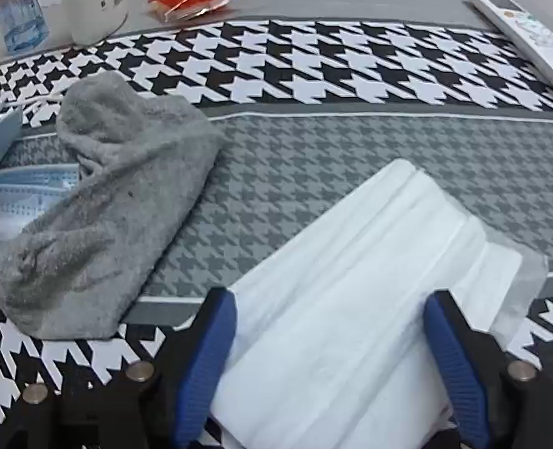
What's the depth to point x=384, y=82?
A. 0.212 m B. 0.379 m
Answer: A. 0.212 m
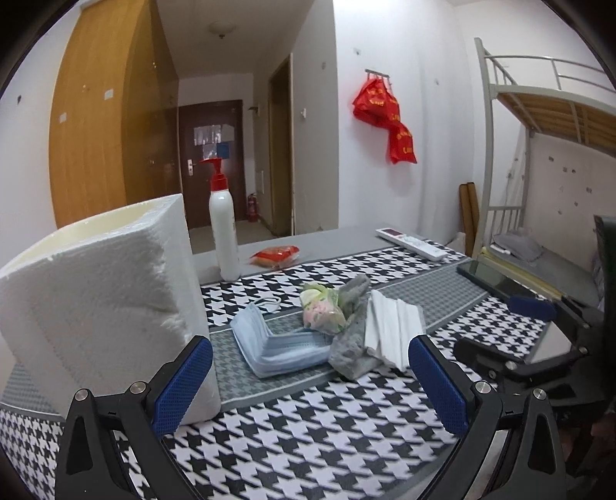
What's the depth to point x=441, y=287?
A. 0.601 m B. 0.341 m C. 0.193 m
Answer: B. 0.341 m
